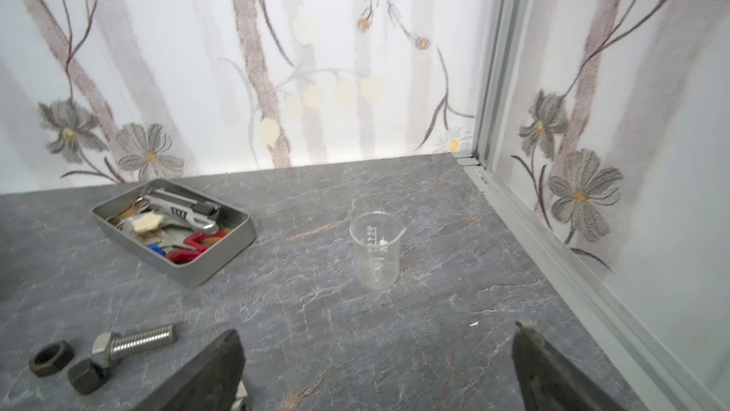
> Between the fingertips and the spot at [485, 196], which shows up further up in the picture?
The spot at [485, 196]
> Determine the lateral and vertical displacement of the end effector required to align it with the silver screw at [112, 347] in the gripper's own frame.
20.3 centimeters left; 11.0 centimeters down
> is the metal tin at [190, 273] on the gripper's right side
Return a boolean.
False
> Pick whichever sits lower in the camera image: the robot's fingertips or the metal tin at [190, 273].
The robot's fingertips
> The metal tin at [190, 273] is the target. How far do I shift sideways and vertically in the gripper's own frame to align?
18.0 centimeters left; 10.2 centimeters down
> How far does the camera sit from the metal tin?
26.8 centimeters
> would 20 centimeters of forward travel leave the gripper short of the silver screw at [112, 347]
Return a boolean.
False
